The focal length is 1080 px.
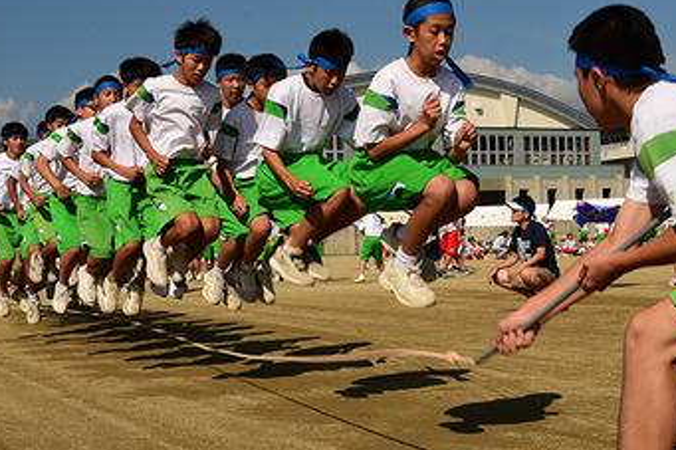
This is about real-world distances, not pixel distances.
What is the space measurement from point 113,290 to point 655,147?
10172 mm

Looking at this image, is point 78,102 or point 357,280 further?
point 357,280

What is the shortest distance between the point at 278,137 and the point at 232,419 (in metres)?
3.32

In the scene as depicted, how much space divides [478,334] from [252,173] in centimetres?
426

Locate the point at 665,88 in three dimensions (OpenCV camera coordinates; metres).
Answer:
(1.19, -0.50, 3.88)

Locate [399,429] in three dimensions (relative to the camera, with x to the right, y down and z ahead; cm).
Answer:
(39, 129, 688)

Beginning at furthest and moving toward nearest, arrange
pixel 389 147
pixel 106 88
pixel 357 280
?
pixel 357 280
pixel 106 88
pixel 389 147

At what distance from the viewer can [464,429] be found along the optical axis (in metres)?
6.79

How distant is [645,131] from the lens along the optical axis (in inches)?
149

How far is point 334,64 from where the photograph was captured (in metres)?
9.94

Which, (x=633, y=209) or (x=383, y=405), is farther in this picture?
(x=383, y=405)

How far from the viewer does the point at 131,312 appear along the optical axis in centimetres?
1306

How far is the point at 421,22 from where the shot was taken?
8.64 metres

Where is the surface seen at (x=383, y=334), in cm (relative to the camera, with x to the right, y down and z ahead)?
(62, 148, 1477)

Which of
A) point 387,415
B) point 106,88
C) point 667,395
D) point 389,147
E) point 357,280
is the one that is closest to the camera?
point 667,395

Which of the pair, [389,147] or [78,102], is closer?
[389,147]

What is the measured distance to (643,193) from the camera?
4.24 metres

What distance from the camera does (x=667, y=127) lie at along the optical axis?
12.3ft

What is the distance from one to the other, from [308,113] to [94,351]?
4807mm

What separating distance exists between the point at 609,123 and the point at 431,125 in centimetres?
463

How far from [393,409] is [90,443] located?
2124 millimetres

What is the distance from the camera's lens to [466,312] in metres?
18.5

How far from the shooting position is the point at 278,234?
11.4m
